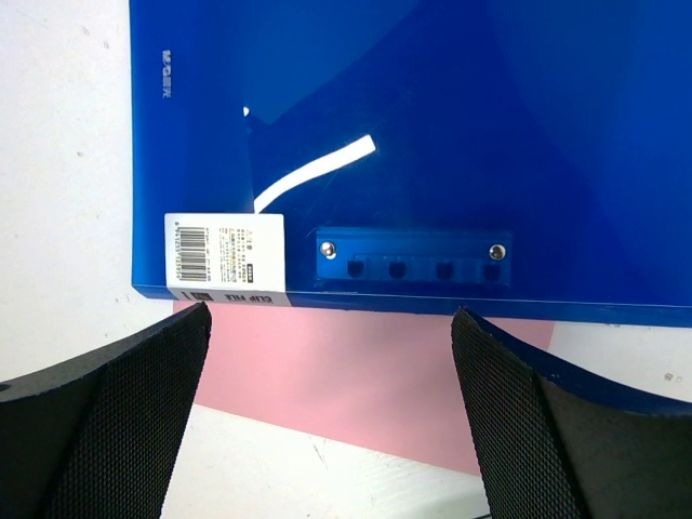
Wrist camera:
**Question:** When you look at this photo, can you tell me which of the two, the blue file at pixel (433, 130) or the pink sheet at pixel (346, 368), is positioned farther away from the camera that took it?
**Answer:** Probably the pink sheet.

